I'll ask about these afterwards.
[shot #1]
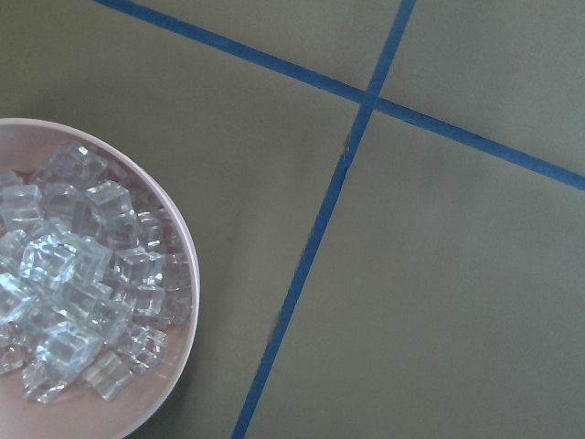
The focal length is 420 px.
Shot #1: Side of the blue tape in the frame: right.
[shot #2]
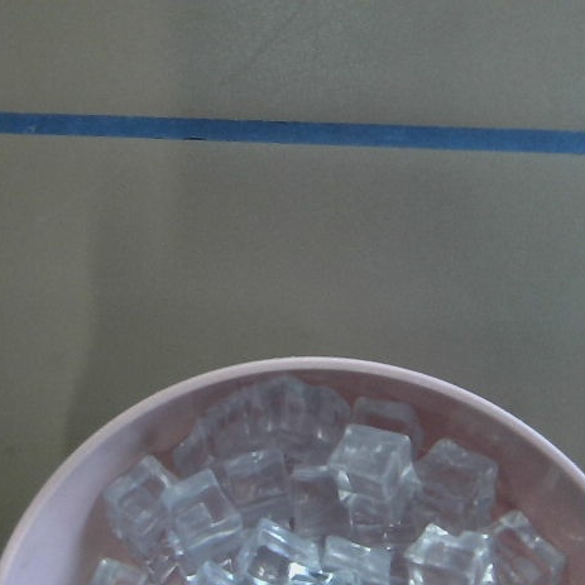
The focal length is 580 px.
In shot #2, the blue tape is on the left.
